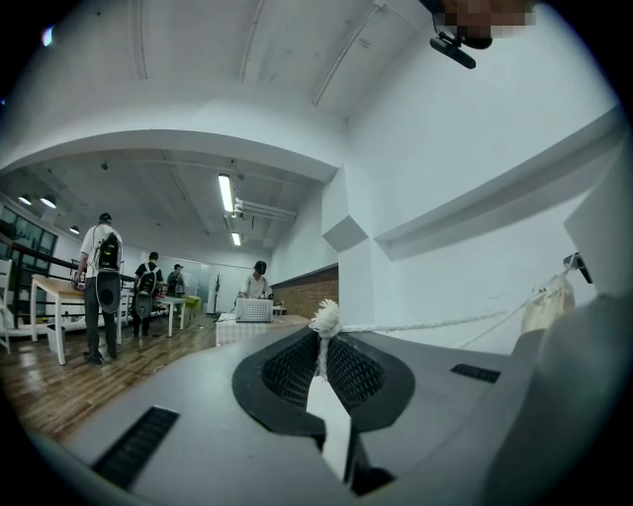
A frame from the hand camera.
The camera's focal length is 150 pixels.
What's the range from the camera to the spot at pixel (x=288, y=265)? 3.5 m
Where along the depth axis is the spot at pixel (x=225, y=230), counting from the camera? 5.5 m
What's the depth to the spot at pixel (x=314, y=283)? 2.3 m
How much distance separates the camera from the spot at pixel (x=436, y=177)? 0.6 m
Camera distance of the spot at pixel (x=200, y=185)? 3.0 m
Is the spot at pixel (x=384, y=210) located more distant from the camera compared to the spot at pixel (x=207, y=211)? no
Straight-line distance, the spot at pixel (x=314, y=283) to the spot at pixel (x=207, y=211)? 4.4 m
